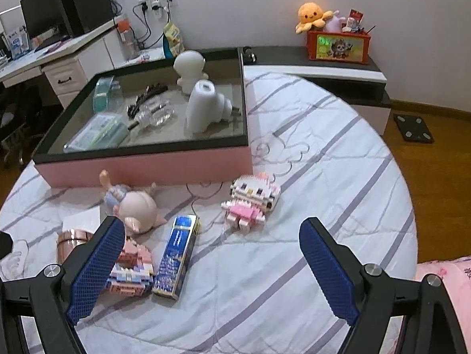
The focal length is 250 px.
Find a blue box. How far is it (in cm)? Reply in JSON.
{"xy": [175, 258], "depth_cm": 19.3}
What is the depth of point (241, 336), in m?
0.14
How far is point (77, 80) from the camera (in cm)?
112.1
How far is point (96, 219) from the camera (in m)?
0.23
